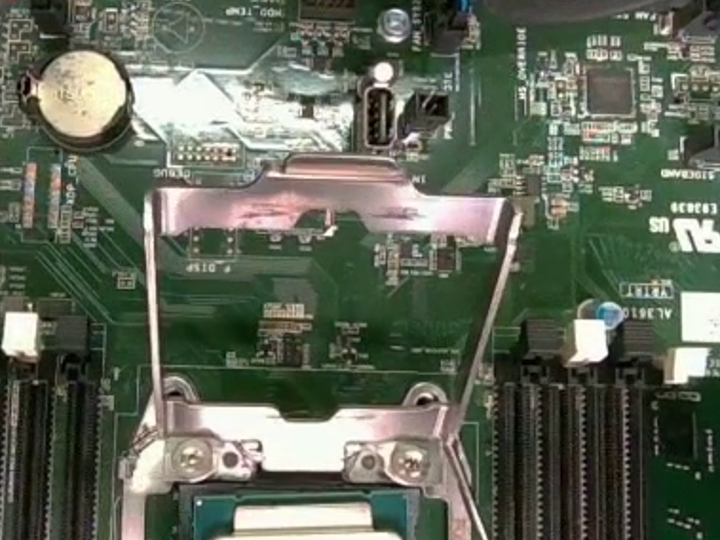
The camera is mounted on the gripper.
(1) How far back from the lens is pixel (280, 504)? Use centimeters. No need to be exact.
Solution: Estimated at 15cm.
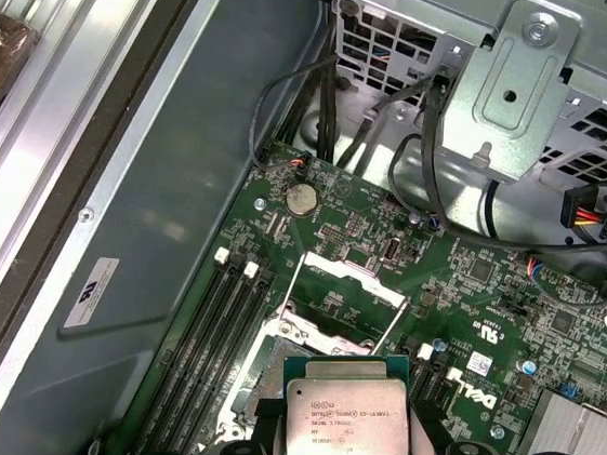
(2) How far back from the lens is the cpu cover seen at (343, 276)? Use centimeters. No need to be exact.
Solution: Estimated at 27cm.
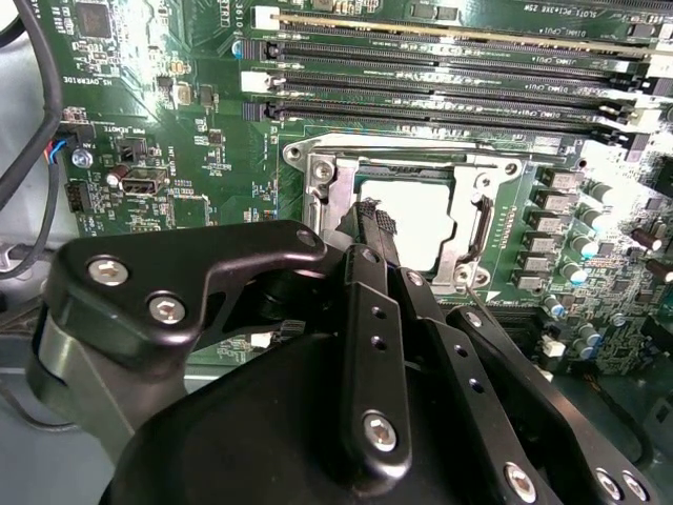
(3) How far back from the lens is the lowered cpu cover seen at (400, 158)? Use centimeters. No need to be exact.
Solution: Estimated at 17cm.
